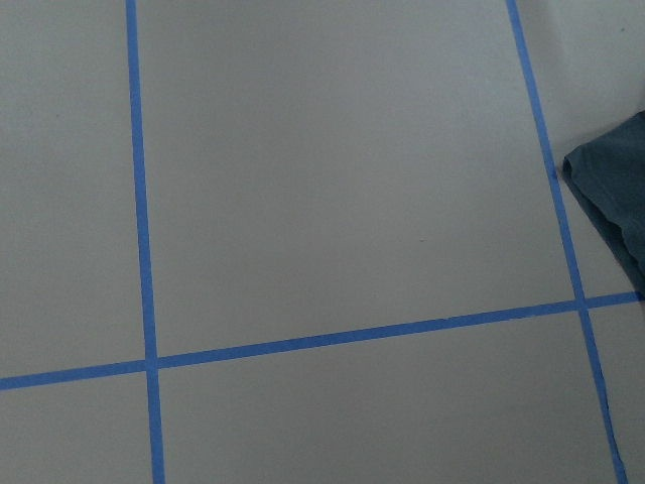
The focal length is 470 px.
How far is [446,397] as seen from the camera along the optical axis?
16.68 inches

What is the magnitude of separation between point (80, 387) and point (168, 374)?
0.249 feet

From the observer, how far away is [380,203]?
0.454 m

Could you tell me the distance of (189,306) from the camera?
42.4cm

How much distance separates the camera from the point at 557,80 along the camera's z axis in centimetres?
49.3

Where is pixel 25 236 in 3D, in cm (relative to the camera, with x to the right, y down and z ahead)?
(-27.2, -0.8, 42.7)

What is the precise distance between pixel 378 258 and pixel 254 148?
0.526ft

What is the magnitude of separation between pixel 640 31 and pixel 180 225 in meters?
0.533

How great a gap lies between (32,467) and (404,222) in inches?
15.32

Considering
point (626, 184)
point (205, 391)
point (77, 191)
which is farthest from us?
point (626, 184)

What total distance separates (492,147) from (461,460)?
11.75 inches

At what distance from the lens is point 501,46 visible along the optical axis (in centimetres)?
49.6

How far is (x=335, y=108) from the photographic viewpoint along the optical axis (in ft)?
1.541

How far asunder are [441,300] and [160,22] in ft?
1.292

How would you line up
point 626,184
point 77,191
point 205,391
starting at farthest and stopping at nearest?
1. point 626,184
2. point 77,191
3. point 205,391

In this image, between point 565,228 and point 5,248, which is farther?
point 565,228

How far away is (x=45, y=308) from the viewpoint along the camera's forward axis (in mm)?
416

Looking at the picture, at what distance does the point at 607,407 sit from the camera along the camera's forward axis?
43.2cm

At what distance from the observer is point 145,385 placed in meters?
0.409

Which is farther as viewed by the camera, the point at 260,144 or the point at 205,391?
the point at 260,144

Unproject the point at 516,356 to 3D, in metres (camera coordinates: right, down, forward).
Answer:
(0.179, 0.104, 0.435)

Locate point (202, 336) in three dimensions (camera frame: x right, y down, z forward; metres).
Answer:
(-0.108, 0.082, 0.420)
